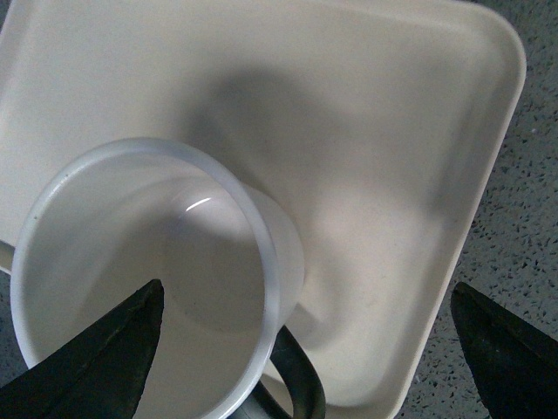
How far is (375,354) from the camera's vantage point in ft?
0.528

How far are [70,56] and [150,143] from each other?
0.540 feet

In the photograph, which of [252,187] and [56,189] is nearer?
[56,189]

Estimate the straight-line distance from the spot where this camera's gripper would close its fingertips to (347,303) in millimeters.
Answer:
72

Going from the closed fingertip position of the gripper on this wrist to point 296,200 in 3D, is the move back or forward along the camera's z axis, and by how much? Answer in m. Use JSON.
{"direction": "forward", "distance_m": 0.074}

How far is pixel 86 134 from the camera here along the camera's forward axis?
0.664 ft

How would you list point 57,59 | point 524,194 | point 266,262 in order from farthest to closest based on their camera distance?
point 57,59 > point 524,194 > point 266,262

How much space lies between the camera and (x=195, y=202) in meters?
0.184

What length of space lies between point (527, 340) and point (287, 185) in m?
0.121

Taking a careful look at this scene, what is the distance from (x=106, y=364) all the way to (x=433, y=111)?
16.4 cm

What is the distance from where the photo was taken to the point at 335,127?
0.173 meters

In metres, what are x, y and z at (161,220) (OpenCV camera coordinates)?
(-0.061, 0.003, 0.179)

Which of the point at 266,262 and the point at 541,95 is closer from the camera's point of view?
the point at 266,262

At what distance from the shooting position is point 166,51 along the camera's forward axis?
19.6 cm

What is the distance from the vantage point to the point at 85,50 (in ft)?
0.680

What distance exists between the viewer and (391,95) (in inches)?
6.64

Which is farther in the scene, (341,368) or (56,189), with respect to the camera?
(341,368)

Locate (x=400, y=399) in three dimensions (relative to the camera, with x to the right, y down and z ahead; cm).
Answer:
(5.5, 8.4, 15.6)

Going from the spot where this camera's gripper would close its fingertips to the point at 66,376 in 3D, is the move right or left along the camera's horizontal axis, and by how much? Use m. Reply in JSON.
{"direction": "left", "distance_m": 0.047}

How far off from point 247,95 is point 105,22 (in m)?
0.104

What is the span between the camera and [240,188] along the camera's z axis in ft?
0.293

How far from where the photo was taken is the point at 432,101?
165 mm

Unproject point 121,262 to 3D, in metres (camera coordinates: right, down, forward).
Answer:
(-0.070, 0.021, 0.152)

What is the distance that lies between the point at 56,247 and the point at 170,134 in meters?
0.094

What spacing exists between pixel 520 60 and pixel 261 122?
12.3 centimetres

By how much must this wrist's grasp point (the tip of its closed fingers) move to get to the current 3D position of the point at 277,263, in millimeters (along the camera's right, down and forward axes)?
(-8, -10, -15)

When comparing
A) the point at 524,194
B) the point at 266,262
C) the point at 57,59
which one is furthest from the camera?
the point at 57,59
